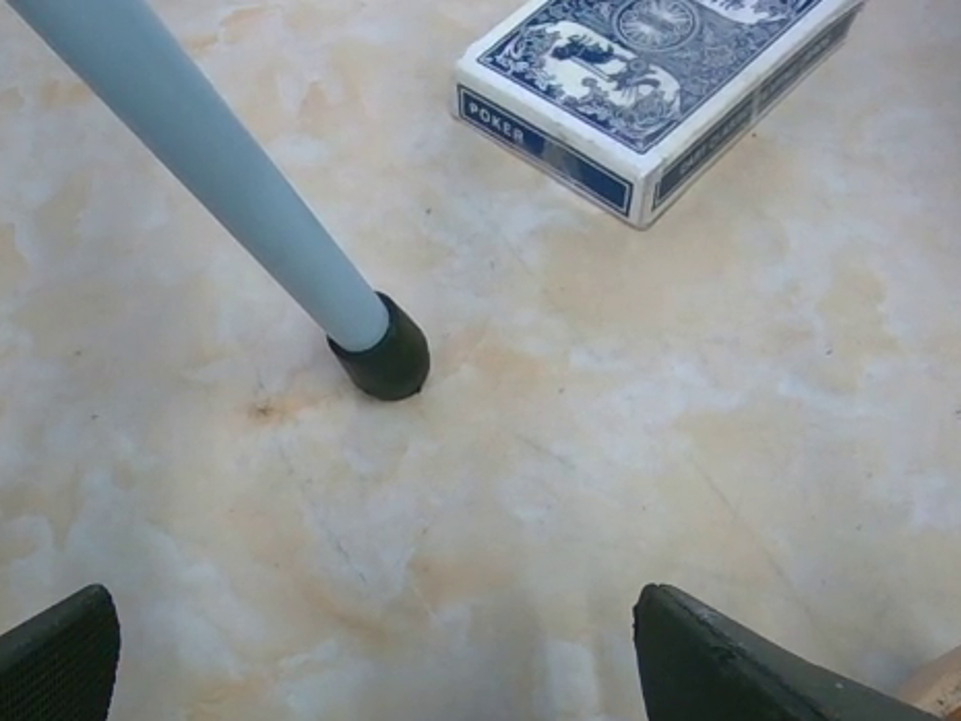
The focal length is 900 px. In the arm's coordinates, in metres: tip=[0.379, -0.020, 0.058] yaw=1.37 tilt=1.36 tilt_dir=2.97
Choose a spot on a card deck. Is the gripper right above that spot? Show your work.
Card deck: at (641, 83)
Where the gripper would land: (400, 681)
Error right in the picture ~ 0.066 m
Error up in the picture ~ 0.144 m
Picture right, in the arm's axes = (cos(yaw), sin(yaw)) = (cos(1.37), sin(1.37)) = (0.199, 0.980)
Picture up, in the arm's axes = (-sin(yaw), cos(yaw)) = (-0.980, 0.199)
Move = error right * picture right + error up * picture up = 0.066 * (0.199, 0.980) + 0.144 * (-0.980, 0.199) = (-0.128, 0.093) m
New position = tip + move = (0.379, -0.020) + (-0.128, 0.093) = (0.251, 0.073) m
Distance to move = sqrt((-0.128)**2 + 0.093**2) = 0.158 m
Lined up (within 0.02 m)? 0.158 >= 0.02, so no
